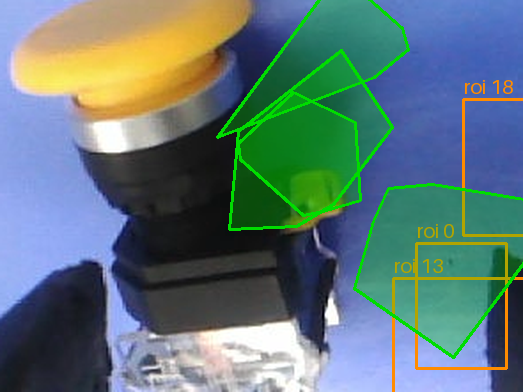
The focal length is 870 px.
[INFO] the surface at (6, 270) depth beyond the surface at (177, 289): 5.5 centimetres
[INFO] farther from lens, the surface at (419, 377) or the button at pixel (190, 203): The surface at (419, 377)
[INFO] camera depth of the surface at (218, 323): 13.0 centimetres
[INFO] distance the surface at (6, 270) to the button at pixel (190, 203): 7.1 centimetres
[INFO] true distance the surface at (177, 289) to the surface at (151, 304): 0.5 centimetres
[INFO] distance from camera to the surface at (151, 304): 13.1 centimetres
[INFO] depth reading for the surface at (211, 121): 12.4 centimetres
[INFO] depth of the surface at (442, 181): 15.1 centimetres
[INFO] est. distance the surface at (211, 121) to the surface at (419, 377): 7.4 centimetres
